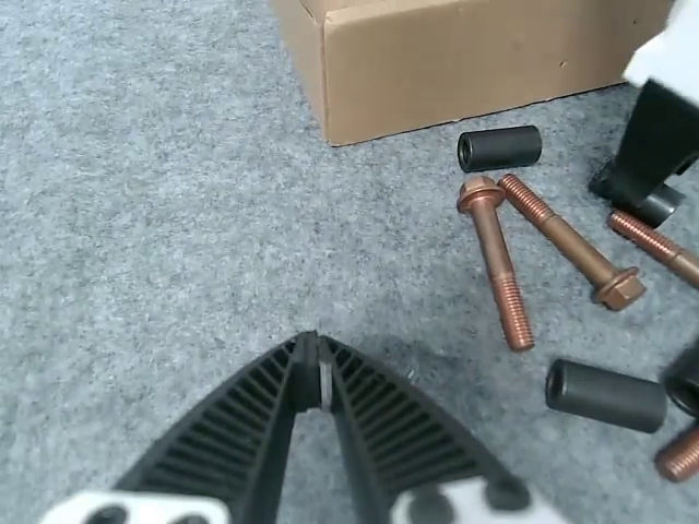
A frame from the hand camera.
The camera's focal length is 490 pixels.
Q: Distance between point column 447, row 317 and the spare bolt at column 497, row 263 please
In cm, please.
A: 3.0
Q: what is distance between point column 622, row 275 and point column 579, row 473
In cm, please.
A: 7.5
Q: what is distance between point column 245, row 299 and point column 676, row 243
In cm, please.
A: 18.0
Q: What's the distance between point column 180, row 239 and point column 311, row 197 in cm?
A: 6.1
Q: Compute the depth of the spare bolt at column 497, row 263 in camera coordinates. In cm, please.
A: 19.9
